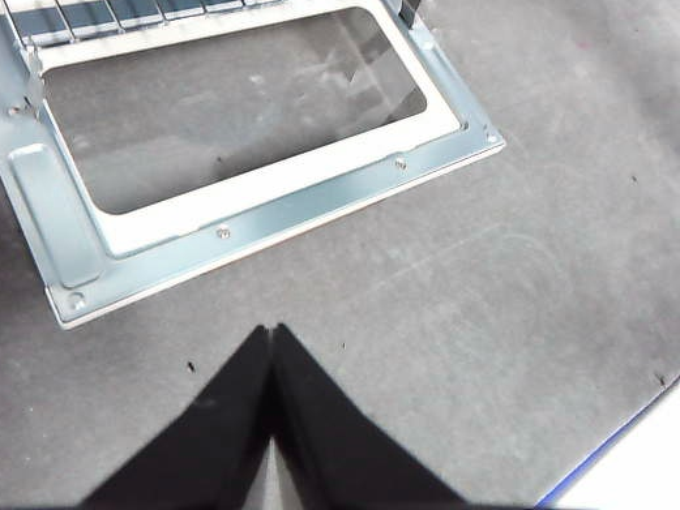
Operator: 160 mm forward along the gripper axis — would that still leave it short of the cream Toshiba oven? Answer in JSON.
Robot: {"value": true}
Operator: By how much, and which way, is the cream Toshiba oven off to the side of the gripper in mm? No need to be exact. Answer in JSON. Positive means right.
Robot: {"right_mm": -56}
